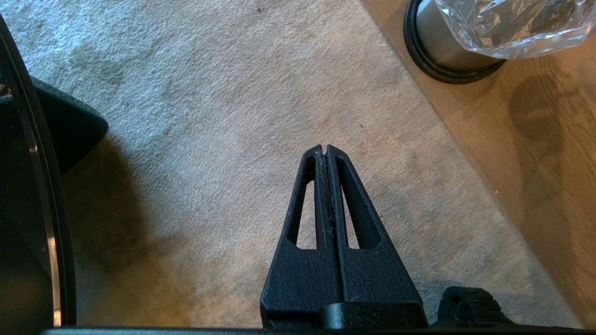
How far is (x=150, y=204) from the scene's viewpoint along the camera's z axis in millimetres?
632

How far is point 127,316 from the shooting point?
2.097 ft

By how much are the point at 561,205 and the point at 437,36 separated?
0.447 metres

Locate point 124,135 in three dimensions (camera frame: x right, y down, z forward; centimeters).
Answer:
(-35.8, -8.1, 62.8)

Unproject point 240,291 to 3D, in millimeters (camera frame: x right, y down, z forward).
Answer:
(-120, 246, 638)

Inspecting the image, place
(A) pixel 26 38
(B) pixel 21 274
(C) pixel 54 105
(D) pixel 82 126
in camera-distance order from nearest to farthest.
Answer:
(B) pixel 21 274, (C) pixel 54 105, (D) pixel 82 126, (A) pixel 26 38

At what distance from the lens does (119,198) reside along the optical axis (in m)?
0.631

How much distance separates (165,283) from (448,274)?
1.944 feet

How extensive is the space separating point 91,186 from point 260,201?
0.351 meters

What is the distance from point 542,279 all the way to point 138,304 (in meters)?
0.854

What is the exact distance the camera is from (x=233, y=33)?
62.3 cm

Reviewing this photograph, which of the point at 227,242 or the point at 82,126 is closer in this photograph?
the point at 82,126

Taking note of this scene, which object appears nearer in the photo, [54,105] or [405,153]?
[54,105]

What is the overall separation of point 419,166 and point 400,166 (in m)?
0.039

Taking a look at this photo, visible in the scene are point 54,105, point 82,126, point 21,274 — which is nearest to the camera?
point 21,274

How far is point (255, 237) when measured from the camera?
2.084 feet

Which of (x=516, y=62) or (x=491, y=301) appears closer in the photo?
(x=491, y=301)

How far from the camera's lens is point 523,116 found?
0.635m

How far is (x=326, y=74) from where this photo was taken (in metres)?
0.628

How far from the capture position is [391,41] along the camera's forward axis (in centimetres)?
62.9

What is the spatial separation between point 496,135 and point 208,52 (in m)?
0.624

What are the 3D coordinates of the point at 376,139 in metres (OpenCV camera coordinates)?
(0.163, -0.072, 0.632)

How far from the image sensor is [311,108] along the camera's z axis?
24.77 inches
